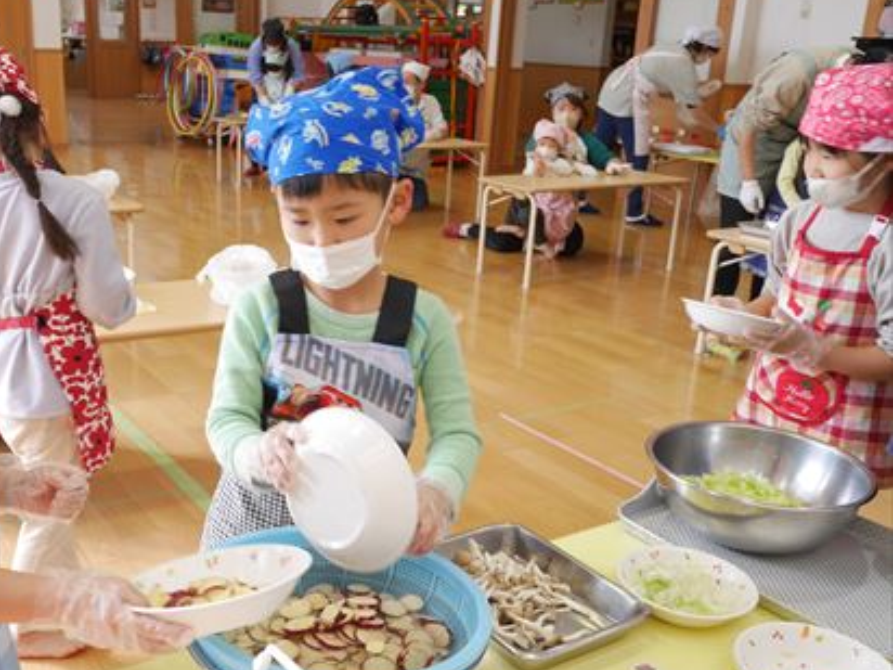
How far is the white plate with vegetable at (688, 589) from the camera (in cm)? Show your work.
Opposite edges: (619, 565), (758, 604)
True size ≈ 21.2 cm
Size in pixels = √((758 − 619)² + (604 − 565)²) = 144 px
Focal length ≈ 910 px
Distance from the camera = focal length × true size ÷ size in pixels = 910 × 21.2 ÷ 144 = 134.0 cm
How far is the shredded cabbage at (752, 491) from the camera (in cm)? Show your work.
Opposite edges: (687, 479), (802, 505)
True size ≈ 20.1 cm
Size in pixels = √((802 − 687)² + (505 − 479)²) = 118 px
Distance from the camera = focal length × true size ÷ size in pixels = 910 × 20.1 ÷ 118 = 155.0 cm
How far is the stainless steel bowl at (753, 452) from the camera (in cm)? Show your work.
Opposite edges: (646, 451), (876, 492)
True size ≈ 39.5 cm
Size in pixels = √((876 − 646)² + (492 − 451)²) = 234 px
Distance from the camera = focal length × true size ÷ size in pixels = 910 × 39.5 ÷ 234 = 153.6 cm
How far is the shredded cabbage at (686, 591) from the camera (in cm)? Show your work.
Opposite edges: (641, 594), (716, 594)
True size ≈ 11.0 cm
Size in pixels = 716 − 641 = 75 px
Distance from the camera = focal length × true size ÷ size in pixels = 910 × 11.0 ÷ 75 = 133.5 cm
